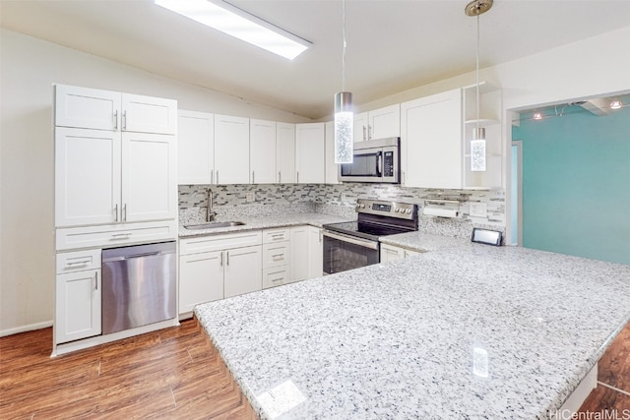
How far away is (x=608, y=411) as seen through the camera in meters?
1.29

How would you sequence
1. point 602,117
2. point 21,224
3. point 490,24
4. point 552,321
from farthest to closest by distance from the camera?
point 602,117 → point 21,224 → point 490,24 → point 552,321

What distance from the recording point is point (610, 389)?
1.36 m

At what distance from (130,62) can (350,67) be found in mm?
2139

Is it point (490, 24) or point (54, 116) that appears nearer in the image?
point (490, 24)

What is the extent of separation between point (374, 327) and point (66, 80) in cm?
342

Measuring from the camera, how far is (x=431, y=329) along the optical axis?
94 cm

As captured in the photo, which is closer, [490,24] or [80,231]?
[490,24]

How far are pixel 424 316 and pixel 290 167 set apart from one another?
9.57 feet

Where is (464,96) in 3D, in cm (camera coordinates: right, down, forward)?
(110, -84, 220)

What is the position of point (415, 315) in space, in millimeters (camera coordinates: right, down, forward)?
(350, 365, 1032)

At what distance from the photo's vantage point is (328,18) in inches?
73.1

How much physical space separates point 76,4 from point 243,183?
6.35 feet

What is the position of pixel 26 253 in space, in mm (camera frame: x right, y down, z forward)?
(-2613, 392, 2695)

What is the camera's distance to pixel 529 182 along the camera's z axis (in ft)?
14.2

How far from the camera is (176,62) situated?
9.04ft

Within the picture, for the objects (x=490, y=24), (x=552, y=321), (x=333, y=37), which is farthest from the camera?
(x=333, y=37)

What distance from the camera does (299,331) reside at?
93 centimetres

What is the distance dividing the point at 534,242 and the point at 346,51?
13.0 ft

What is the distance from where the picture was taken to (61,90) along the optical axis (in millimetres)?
2213

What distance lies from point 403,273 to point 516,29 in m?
1.63

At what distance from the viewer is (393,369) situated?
74cm

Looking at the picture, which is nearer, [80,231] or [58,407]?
[58,407]
